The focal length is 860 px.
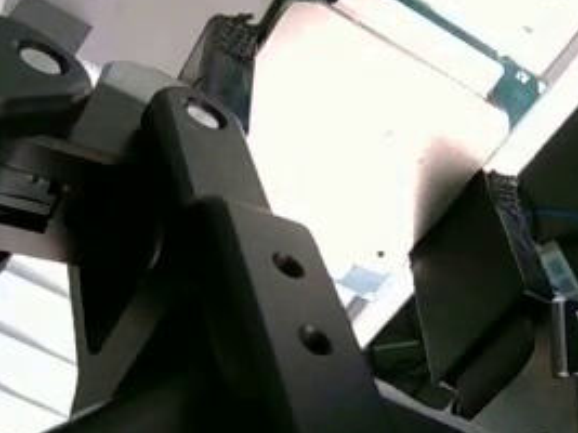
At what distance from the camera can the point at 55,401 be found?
18.23 inches

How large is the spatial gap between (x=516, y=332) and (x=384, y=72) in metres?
0.047

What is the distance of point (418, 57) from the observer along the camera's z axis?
14.2cm

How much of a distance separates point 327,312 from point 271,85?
6.4 centimetres

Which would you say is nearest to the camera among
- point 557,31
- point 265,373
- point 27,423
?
point 265,373

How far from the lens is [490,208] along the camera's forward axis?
146mm

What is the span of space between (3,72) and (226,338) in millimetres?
43

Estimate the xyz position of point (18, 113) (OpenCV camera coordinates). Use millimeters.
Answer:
(-30, -11, 98)

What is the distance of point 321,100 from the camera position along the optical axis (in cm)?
14.5

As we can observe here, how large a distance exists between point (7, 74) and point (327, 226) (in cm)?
7.1

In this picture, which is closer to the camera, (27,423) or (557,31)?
(557,31)

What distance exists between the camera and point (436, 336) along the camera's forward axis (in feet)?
0.482

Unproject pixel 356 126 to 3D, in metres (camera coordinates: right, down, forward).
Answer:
(0.011, -0.015, 0.147)

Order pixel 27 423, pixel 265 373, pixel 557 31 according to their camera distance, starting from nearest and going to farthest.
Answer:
pixel 265 373
pixel 557 31
pixel 27 423

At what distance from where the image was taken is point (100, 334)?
10.7 cm

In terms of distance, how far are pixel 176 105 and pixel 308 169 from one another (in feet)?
0.141

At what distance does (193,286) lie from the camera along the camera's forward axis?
9.2cm

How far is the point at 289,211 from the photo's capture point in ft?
0.508

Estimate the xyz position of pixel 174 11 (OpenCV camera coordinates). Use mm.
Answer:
(-43, -77, 334)

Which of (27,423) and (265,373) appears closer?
(265,373)

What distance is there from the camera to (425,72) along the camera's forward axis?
14.3 centimetres
